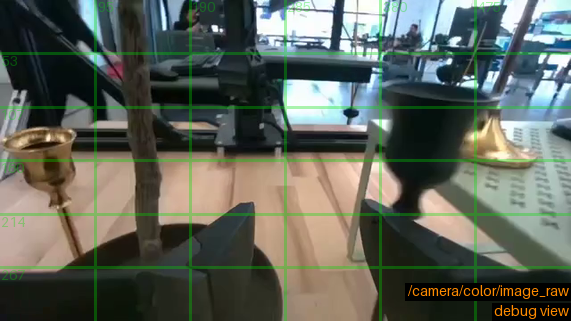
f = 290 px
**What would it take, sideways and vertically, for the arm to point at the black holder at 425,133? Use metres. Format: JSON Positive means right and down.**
{"right_m": 0.034, "down_m": -0.032}

